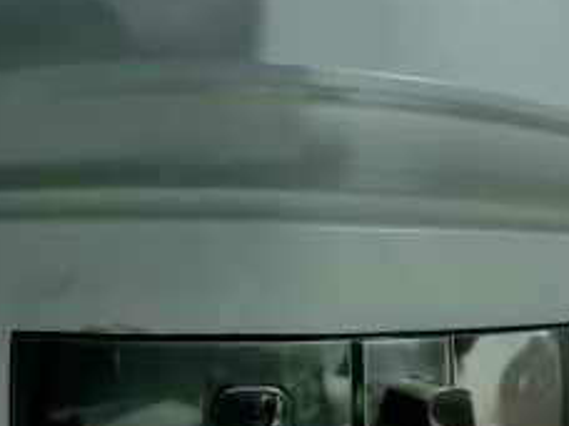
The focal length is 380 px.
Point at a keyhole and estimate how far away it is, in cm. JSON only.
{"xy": [253, 414], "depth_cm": 16.3}
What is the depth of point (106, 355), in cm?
16.4
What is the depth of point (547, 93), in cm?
27.5
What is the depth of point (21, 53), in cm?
23.5
